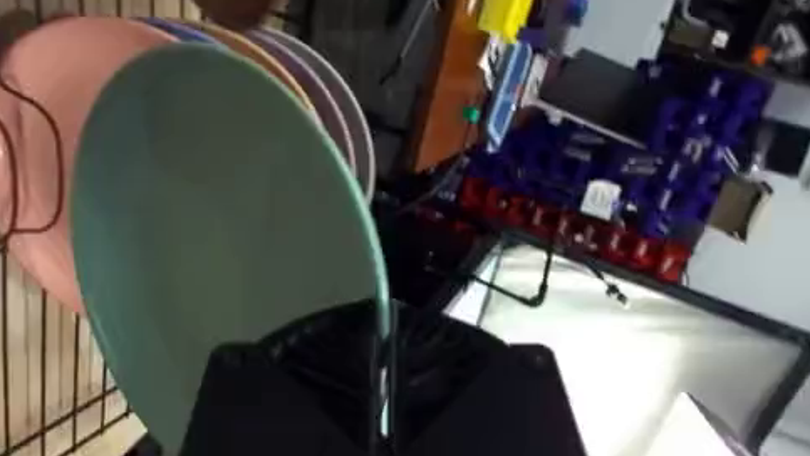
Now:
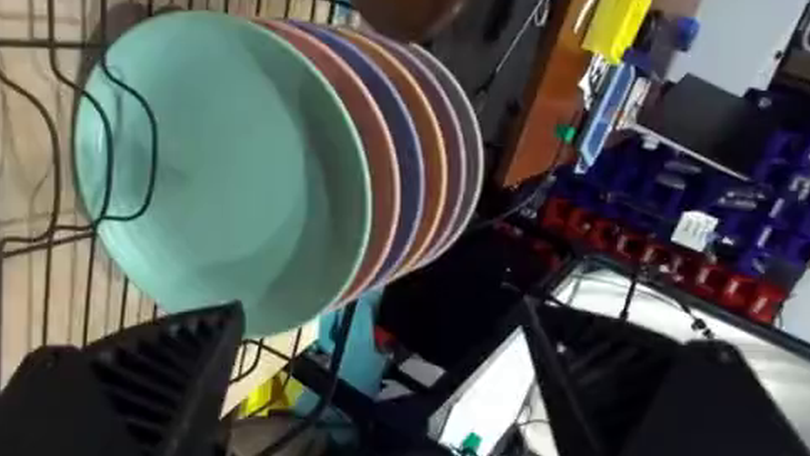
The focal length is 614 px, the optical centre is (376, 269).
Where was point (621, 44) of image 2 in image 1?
[514, 22]
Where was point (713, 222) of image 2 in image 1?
[617, 189]
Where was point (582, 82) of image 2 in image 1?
[482, 63]
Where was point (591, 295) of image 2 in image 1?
[511, 271]
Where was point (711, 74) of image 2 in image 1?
[604, 47]
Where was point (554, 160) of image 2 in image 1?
[463, 141]
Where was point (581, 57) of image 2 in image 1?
[477, 38]
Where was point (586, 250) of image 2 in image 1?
[503, 227]
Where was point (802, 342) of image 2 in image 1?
[707, 297]
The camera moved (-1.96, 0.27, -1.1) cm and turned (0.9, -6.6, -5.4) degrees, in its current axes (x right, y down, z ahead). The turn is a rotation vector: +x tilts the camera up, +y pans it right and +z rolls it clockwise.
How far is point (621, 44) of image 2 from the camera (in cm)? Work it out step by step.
Match in image 1: (514, 22)
Lens distortion: small
Corrected for the turn = (514, 22) rotated by (-0.9, 6.6, 5.4) degrees = (613, 42)
Disparity in x = 613 - 621 = -8 px, too small to triangulate
Depth by eye ≈ 136.7 cm
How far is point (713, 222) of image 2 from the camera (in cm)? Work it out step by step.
Match in image 1: (617, 189)
Lens distortion: small
Corrected for the turn = (617, 189) rotated by (-0.9, 6.6, 5.4) degrees = (709, 222)
Disparity in x = 709 - 713 = -4 px, too small to triangulate
Depth by eye ≈ 202.1 cm
